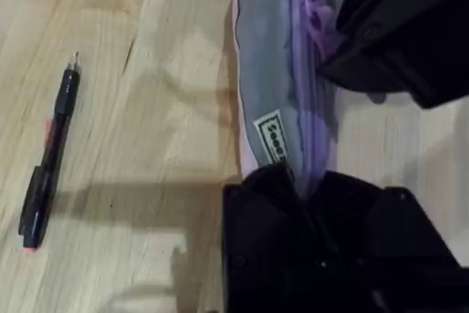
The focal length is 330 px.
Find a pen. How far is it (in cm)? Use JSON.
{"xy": [40, 194], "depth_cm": 22.3}
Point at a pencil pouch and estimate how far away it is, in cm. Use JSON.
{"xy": [286, 36], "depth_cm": 17.8}
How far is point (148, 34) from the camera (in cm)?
27.0
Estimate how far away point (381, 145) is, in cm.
27.5
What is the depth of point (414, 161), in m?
0.28
